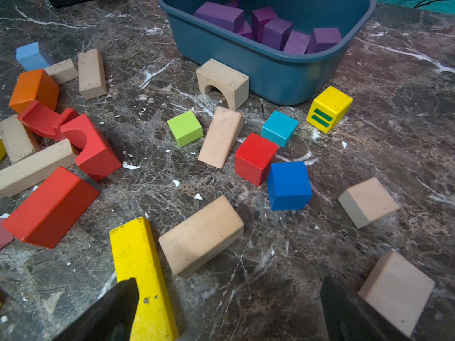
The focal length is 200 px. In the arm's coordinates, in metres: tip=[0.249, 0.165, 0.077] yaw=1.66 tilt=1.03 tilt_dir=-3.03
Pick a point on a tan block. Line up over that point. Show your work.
Tan block: pixel (397, 289)
Going straight down, the gripper lands at: (230, 298)
Offset right in the picture ≈ 0.116 m
Offset up in the picture ≈ 0.006 m
Picture right, in the arm's axes = (cos(yaw), sin(yaw)) = (cos(1.66), sin(1.66)) = (-0.089, 0.996)
Picture up, in the arm's axes = (-sin(yaw), cos(yaw)) = (-0.996, -0.089)
Move = offset right × picture right + offset up × picture up = 0.116 × (-0.089, 0.996) + 0.006 × (-0.996, -0.089) = (-0.016, 0.115) m
New position = tip + move = (0.249, 0.165) + (-0.016, 0.115) = (0.233, 0.280) m
Distance to move = √((-0.016)² + 0.115²) = 0.116 m
Lined up already (within 0.02 m)? 0.116 ≥ 0.02, so no
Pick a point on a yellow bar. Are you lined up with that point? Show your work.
Yellow bar: pixel (142, 271)
Going straight down, the gripper lands at: (230, 298)
Offset right in the picture ≈ -0.066 m
Offset up in the picture ≈ 0.016 m
Picture right, in the arm's axes = (cos(yaw), sin(yaw)) = (cos(1.66), sin(1.66)) = (-0.089, 0.996)
Picture up, in the arm's axes = (-sin(yaw), cos(yaw)) = (-0.996, -0.089)
Move = offset right × picture right + offset up × picture up = -0.066 × (-0.089, 0.996) + 0.016 × (-0.996, -0.089) = (-0.010, -0.067) m
New position = tip + move = (0.249, 0.165) + (-0.010, -0.067) = (0.239, 0.098) m
Distance to move = √((-0.010)² + (-0.067)²) = 0.068 m
Lined up (within 0.02 m)? 0.068 ≥ 0.02, so no
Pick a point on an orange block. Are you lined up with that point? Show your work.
Orange block: pixel (34, 87)
Going straight down, the gripper lands at: (230, 298)
Offset right in the picture ≈ -0.238 m
Offset up in the picture ≈ 0.204 m
Picture right, in the arm's axes = (cos(yaw), sin(yaw)) = (cos(1.66), sin(1.66)) = (-0.089, 0.996)
Picture up, in the arm's axes = (-sin(yaw), cos(yaw)) = (-0.996, -0.089)
Move = offset right × picture right + offset up × picture up = -0.238 × (-0.089, 0.996) + 0.204 × (-0.996, -0.089) = (-0.182, -0.255) m
New position = tip + move = (0.249, 0.165) + (-0.182, -0.255) = (0.067, -0.090) m
Distance to move = √((-0.182)² + (-0.255)²) = 0.313 m
Lined up (within 0.02 m)? 0.313 ≥ 0.02, so no
